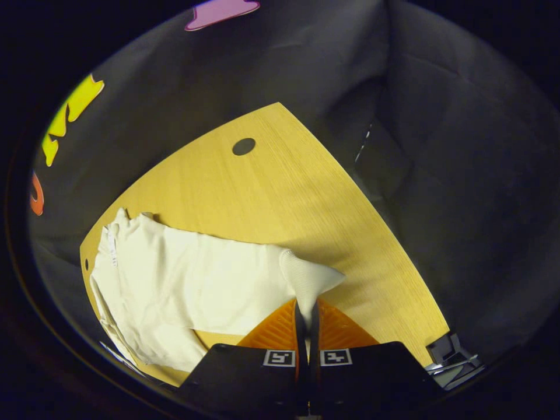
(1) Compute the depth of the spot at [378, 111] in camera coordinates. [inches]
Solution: Approximately 21.5 inches.
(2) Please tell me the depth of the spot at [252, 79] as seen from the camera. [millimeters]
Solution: Approximately 382 millimeters.
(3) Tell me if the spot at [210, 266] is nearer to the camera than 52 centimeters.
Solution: Yep.
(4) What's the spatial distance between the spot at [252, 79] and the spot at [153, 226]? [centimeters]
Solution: Approximately 48.0 centimeters.
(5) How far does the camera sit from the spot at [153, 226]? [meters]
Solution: Approximately 0.352 meters.
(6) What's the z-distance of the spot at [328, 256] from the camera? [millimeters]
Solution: Approximately 270 millimeters.
